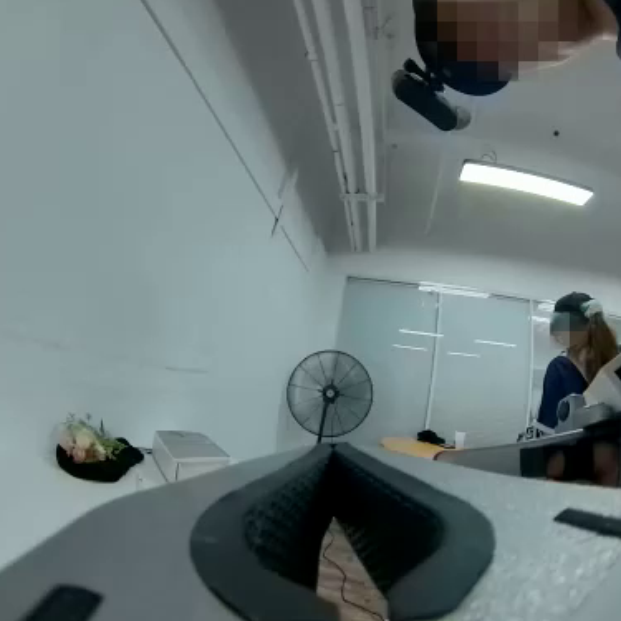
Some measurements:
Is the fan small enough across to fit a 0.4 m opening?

no

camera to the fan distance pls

2.27 m

